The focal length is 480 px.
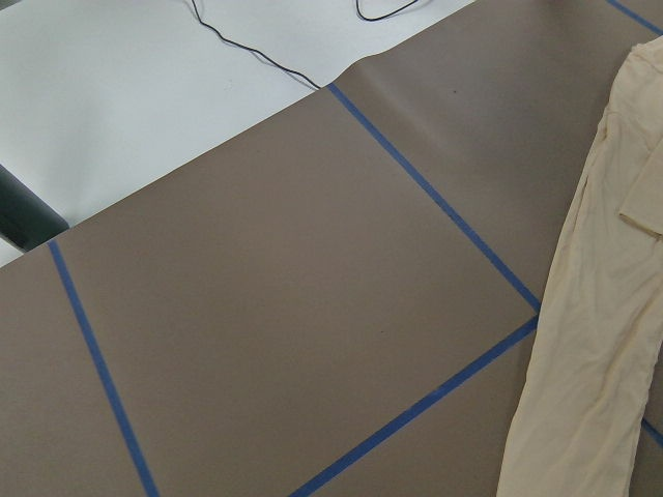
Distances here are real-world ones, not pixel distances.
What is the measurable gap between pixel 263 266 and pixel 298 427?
175 millimetres

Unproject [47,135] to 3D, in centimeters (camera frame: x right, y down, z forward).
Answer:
(-47.3, -19.3, 79.8)

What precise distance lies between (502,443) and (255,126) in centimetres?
46.2

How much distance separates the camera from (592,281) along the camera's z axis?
486 millimetres

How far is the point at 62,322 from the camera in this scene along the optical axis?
526 mm

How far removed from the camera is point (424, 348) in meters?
0.478

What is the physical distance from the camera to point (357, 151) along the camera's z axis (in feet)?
1.944

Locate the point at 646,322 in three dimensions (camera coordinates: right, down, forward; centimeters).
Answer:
(30.6, 6.9, 46.7)

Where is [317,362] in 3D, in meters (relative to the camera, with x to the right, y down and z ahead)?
(-0.015, 0.112, 0.481)

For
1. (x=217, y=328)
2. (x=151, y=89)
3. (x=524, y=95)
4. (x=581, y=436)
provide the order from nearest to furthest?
(x=581, y=436) < (x=217, y=328) < (x=524, y=95) < (x=151, y=89)

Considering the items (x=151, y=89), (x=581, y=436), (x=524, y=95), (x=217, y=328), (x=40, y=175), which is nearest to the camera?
(x=581, y=436)

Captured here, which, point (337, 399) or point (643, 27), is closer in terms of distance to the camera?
point (337, 399)

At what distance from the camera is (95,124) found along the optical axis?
2.613ft

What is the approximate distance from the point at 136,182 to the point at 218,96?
0.198 m

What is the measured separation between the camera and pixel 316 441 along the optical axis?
0.448m

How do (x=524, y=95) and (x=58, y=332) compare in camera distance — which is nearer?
(x=58, y=332)

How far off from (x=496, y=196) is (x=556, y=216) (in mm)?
67

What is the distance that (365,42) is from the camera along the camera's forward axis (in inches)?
32.53

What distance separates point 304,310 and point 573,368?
0.874ft

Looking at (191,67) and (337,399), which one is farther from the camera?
(191,67)

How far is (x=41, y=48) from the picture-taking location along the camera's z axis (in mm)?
899

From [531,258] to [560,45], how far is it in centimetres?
32.5

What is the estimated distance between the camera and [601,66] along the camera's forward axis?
0.618 metres
